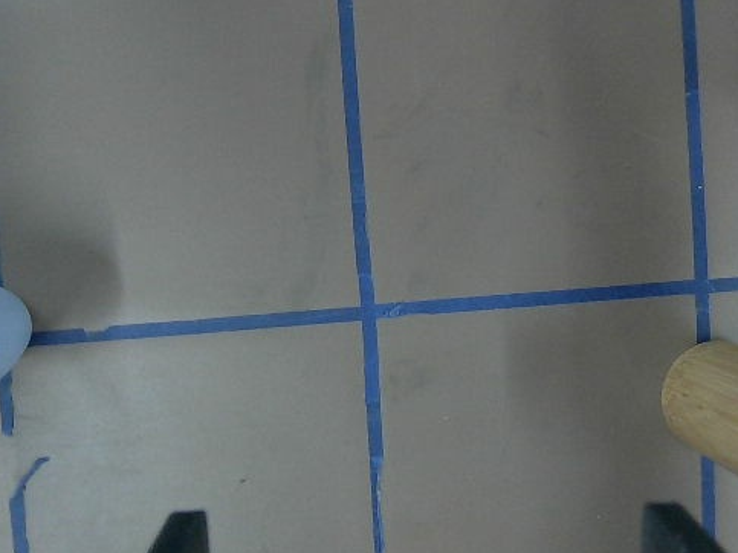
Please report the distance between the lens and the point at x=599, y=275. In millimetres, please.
495
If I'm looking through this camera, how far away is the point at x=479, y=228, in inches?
19.2
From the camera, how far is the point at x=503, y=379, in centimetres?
49.6
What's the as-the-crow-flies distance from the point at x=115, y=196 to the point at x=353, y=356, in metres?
0.192
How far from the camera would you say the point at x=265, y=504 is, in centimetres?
49.2
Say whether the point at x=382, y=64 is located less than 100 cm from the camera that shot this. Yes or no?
yes
